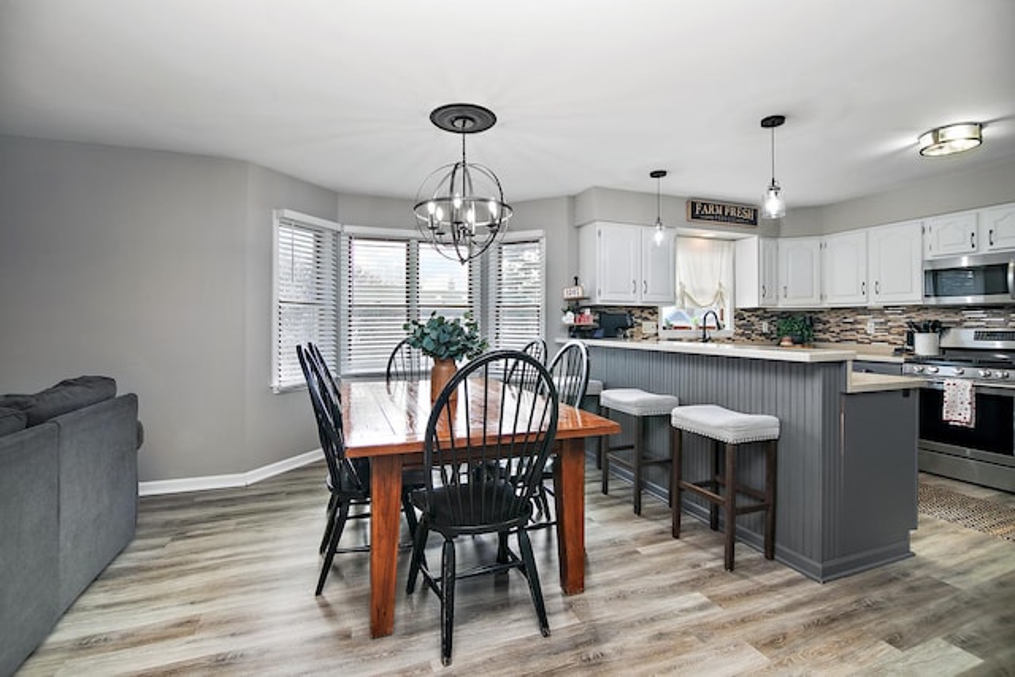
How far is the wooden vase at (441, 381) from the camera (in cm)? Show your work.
Edges: (437, 358), (434, 403)
True size ≈ 24.6 cm
Size in pixels = √((437 − 434)² + (403 − 358)²) = 45 px
Focal length ≈ 510 px
Depth = focal length × true size ÷ size in pixels = 510 × 24.6 ÷ 45 = 278.8 cm
